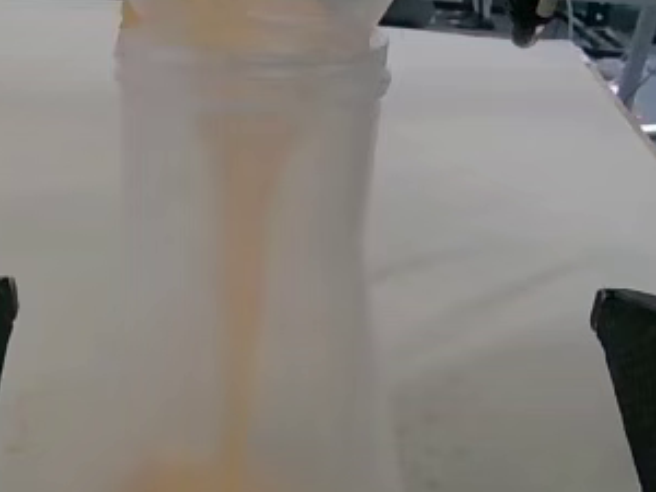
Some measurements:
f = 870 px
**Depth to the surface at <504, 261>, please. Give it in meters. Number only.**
0.372

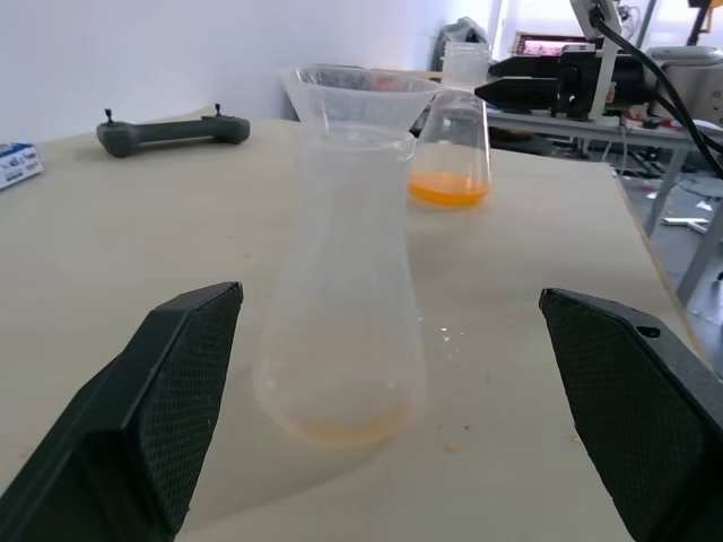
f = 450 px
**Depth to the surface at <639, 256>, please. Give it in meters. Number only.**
0.398

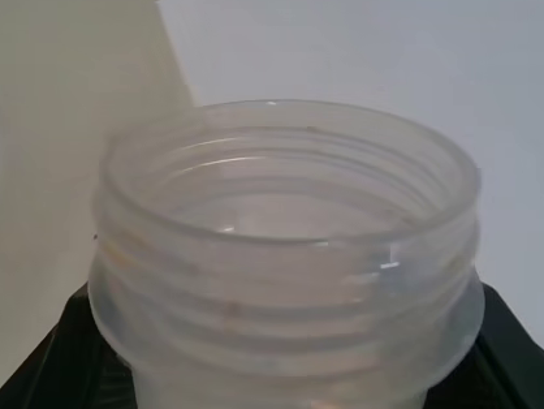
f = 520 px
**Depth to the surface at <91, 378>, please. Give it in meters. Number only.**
0.060

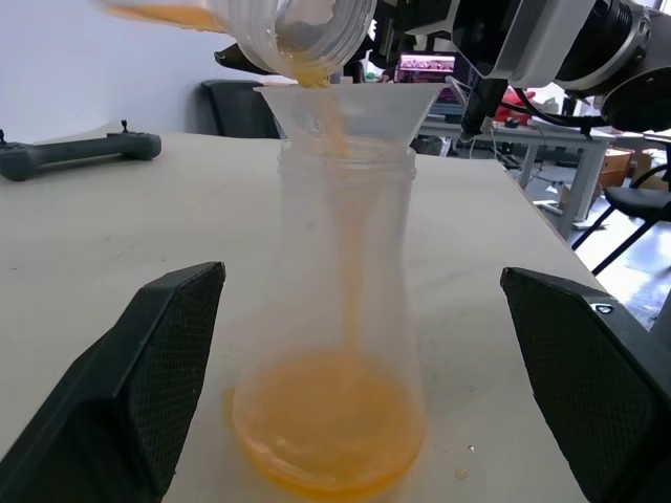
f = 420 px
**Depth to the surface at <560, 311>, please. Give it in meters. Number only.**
0.078

